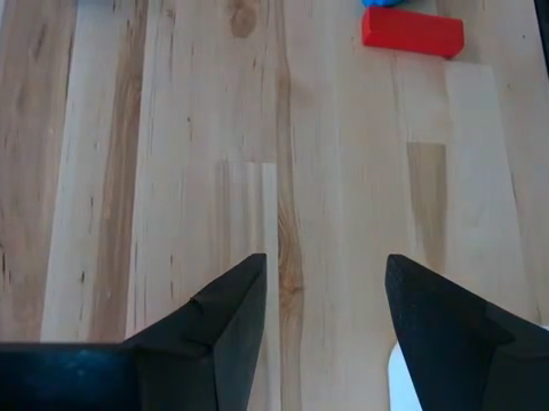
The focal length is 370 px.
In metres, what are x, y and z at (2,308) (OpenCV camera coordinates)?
(-0.150, 0.057, 0.213)

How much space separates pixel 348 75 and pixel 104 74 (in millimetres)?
167

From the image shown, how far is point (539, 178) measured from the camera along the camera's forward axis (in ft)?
0.883

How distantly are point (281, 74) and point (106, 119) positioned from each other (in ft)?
0.395

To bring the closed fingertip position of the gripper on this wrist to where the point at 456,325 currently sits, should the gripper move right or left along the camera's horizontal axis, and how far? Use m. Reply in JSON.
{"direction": "right", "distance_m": 0.017}

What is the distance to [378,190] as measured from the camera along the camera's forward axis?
0.830ft

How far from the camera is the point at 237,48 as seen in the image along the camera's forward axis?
265 mm

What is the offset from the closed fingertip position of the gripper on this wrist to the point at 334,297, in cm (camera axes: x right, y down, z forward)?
(2.1, 3.9, 12.6)

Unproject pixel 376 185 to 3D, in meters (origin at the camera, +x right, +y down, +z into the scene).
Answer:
(0.071, -0.014, 0.254)

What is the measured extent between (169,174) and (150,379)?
213 mm

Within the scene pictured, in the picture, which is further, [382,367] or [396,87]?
[396,87]

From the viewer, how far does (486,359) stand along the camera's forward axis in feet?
0.196

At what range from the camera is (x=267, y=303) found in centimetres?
22.9

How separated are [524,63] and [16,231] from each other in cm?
38.5

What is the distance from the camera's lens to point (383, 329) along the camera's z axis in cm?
23.3

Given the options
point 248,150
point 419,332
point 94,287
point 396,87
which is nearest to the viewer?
point 419,332

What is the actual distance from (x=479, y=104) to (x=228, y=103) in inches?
7.58

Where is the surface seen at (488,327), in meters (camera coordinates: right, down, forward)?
(0.038, 0.022, 0.063)

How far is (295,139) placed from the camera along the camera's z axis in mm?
254

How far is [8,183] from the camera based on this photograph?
228mm

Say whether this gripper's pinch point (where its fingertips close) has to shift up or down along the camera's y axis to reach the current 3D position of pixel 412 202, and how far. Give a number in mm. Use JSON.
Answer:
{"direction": "up", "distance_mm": 22}

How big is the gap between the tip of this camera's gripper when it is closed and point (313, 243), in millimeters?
132

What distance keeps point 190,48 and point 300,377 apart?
229 millimetres

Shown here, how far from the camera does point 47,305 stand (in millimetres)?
216

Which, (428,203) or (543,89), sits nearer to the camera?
(428,203)

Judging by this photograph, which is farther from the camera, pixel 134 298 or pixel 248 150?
pixel 248 150

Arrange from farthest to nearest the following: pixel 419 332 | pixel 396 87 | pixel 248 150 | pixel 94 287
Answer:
1. pixel 396 87
2. pixel 248 150
3. pixel 94 287
4. pixel 419 332
